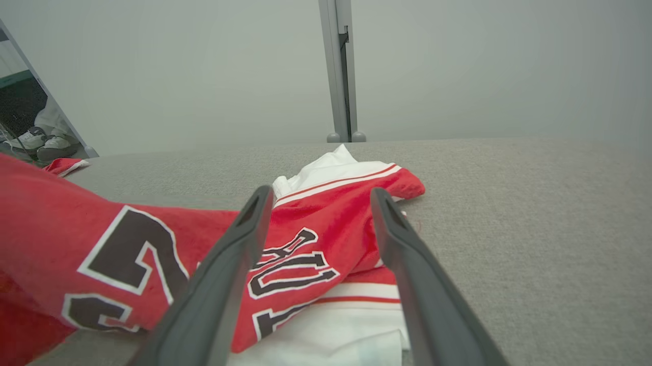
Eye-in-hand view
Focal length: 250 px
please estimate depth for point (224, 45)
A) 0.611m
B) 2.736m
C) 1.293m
A) 0.611m
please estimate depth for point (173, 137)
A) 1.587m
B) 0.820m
B) 0.820m
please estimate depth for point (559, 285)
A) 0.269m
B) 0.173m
B) 0.173m
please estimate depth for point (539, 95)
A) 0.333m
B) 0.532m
B) 0.532m
